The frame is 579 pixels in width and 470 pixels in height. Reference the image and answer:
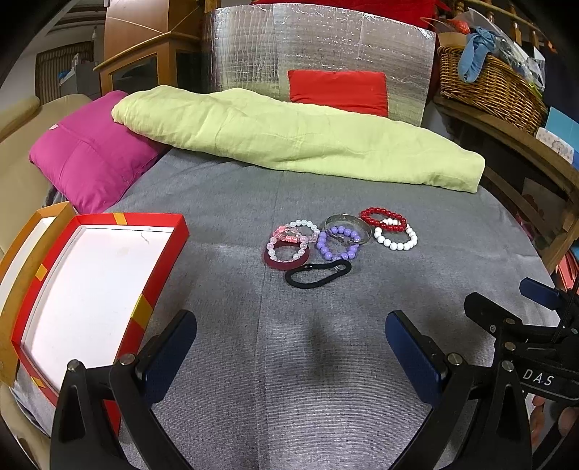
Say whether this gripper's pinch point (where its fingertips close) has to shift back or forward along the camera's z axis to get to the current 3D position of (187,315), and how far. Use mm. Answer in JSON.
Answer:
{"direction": "back", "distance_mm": 32}

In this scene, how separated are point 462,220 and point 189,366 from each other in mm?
475

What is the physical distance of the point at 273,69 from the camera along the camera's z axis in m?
0.72

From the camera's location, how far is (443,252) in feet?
0.85

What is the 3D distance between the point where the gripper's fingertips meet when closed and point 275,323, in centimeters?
6.7

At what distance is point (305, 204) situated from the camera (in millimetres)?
320

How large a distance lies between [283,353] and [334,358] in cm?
4.2

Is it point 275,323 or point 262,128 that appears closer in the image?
point 275,323

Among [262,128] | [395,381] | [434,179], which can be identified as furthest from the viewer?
[434,179]

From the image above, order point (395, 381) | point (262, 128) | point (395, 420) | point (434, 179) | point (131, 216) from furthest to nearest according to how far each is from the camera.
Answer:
1. point (434, 179)
2. point (262, 128)
3. point (131, 216)
4. point (395, 381)
5. point (395, 420)

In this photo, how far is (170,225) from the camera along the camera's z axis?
0.25m

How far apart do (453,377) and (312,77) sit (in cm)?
96.7

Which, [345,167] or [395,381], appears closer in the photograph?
[395,381]

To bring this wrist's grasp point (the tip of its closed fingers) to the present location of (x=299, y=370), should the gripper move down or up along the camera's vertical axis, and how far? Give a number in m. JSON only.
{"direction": "down", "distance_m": 0.063}

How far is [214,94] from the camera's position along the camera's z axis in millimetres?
526

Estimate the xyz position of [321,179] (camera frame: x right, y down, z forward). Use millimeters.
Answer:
(58, -124, 387)

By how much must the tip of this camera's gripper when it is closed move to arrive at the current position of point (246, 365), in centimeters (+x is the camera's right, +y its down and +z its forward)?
(-3.4, 6.0, 2.9)

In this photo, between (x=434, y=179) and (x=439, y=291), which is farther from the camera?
(x=434, y=179)

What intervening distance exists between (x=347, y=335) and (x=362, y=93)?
882 millimetres

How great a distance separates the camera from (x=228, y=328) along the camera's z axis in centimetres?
18.3

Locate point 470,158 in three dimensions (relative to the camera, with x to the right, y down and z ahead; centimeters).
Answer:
(43.4, -21.6, 36.8)

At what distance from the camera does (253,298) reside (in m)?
0.21

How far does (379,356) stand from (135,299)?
0.797 feet

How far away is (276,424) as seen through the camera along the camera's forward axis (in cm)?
12.5

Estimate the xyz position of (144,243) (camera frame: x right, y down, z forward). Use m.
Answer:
(-0.188, -0.006, 0.245)

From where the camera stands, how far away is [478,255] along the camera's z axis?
0.26 meters

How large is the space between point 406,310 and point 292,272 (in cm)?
12.6
